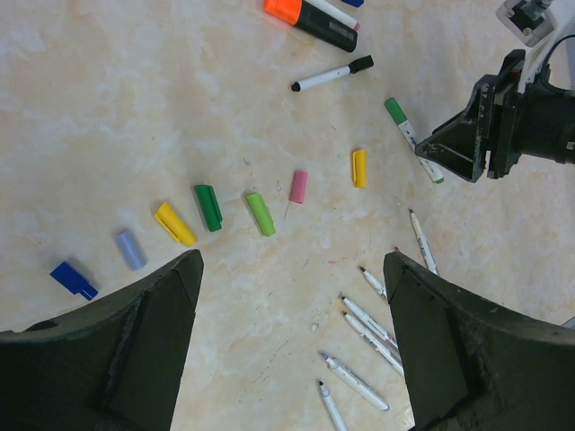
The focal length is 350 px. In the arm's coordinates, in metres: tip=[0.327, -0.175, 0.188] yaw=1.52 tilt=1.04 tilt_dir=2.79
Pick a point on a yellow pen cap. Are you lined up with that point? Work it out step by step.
Yellow pen cap: pixel (360, 154)
Going straight down, the gripper lands at: (206, 255)
Offset right in the image ≈ 0.160 m
Offset up in the image ≈ 0.106 m
Image right, in the arm's axes = (cos(yaw), sin(yaw)) = (cos(1.52), sin(1.52)) = (0.051, 0.999)
Image up, in the arm's axes = (-sin(yaw), cos(yaw)) = (-0.999, 0.051)
Move = offset right * image right + offset up * image up = 0.160 * (0.051, 0.999) + 0.106 * (-0.999, 0.051) = (-0.098, 0.165) m
Goal = tip + move = (0.327, -0.175) + (-0.098, 0.165) = (0.229, -0.010) m
Length of the move = sqrt((-0.098)^2 + 0.165^2) = 0.192 m
Lined up (within 0.02 m)? 0.192 >= 0.02, so no
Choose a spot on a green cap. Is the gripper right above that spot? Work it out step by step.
Green cap: pixel (256, 202)
Going straight down, the gripper lands at: (206, 255)
Offset right in the image ≈ 0.042 m
Offset up in the image ≈ 0.048 m
Image right, in the arm's axes = (cos(yaw), sin(yaw)) = (cos(1.52), sin(1.52)) = (0.051, 0.999)
Image up, in the arm's axes = (-sin(yaw), cos(yaw)) = (-0.999, 0.051)
Move = offset right * image right + offset up * image up = 0.042 * (0.051, 0.999) + 0.048 * (-0.999, 0.051) = (-0.046, 0.044) m
Goal = tip + move = (0.327, -0.175) + (-0.046, 0.044) = (0.281, -0.131) m
Length of the move = sqrt((-0.046)^2 + 0.044^2) = 0.064 m
Lined up (within 0.02 m)? 0.064 >= 0.02, so no
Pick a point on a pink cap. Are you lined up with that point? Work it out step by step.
Pink cap: pixel (300, 175)
Going straight down, the gripper lands at: (206, 255)
Offset right in the image ≈ 0.088 m
Offset up in the image ≈ 0.078 m
Image right, in the arm's axes = (cos(yaw), sin(yaw)) = (cos(1.52), sin(1.52)) = (0.051, 0.999)
Image up, in the arm's axes = (-sin(yaw), cos(yaw)) = (-0.999, 0.051)
Move = offset right * image right + offset up * image up = 0.088 * (0.051, 0.999) + 0.078 * (-0.999, 0.051) = (-0.073, 0.092) m
Goal = tip + move = (0.327, -0.175) + (-0.073, 0.092) = (0.254, -0.083) m
Length of the move = sqrt((-0.073)^2 + 0.092^2) = 0.117 m
Lined up (within 0.02 m)? 0.117 >= 0.02, so no
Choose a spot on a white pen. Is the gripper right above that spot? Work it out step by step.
White pen: pixel (336, 367)
Going straight down, the gripper lands at: (206, 255)
Offset right in the image ≈ 0.136 m
Offset up in the image ≈ -0.114 m
Image right, in the arm's axes = (cos(yaw), sin(yaw)) = (cos(1.52), sin(1.52)) = (0.051, 0.999)
Image up, in the arm's axes = (-sin(yaw), cos(yaw)) = (-0.999, 0.051)
Move = offset right * image right + offset up * image up = 0.136 * (0.051, 0.999) + (-0.114) * (-0.999, 0.051) = (0.121, 0.130) m
Goal = tip + move = (0.327, -0.175) + (0.121, 0.130) = (0.448, -0.045) m
Length of the move = sqrt(0.121^2 + 0.130^2) = 0.178 m
Lined up (within 0.02 m)? 0.178 >= 0.02, so no
